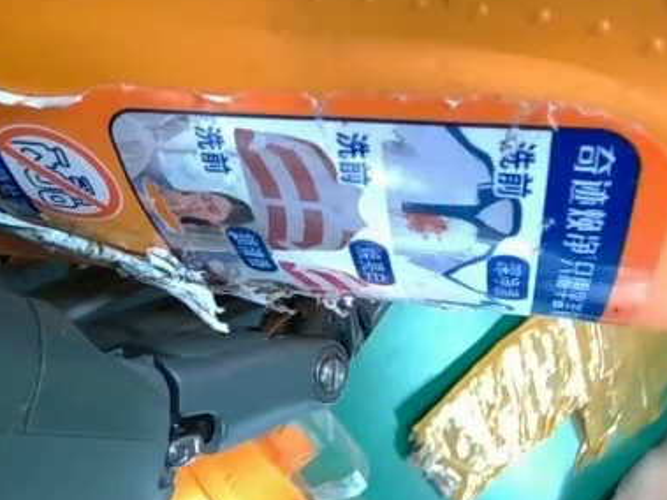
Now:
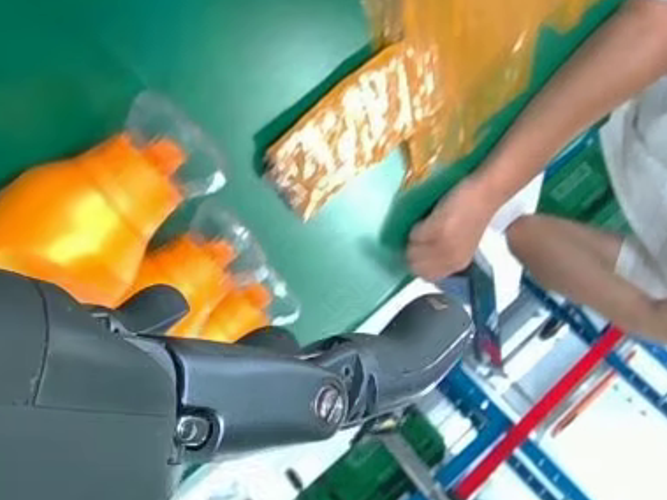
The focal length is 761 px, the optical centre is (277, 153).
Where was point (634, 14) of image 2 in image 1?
out of view
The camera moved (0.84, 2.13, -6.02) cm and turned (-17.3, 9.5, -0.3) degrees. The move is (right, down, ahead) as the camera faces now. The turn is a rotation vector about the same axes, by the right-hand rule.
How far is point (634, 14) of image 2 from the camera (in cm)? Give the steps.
Match in image 1: out of view, so can't triangulate
Depth ≈ 73.7 cm
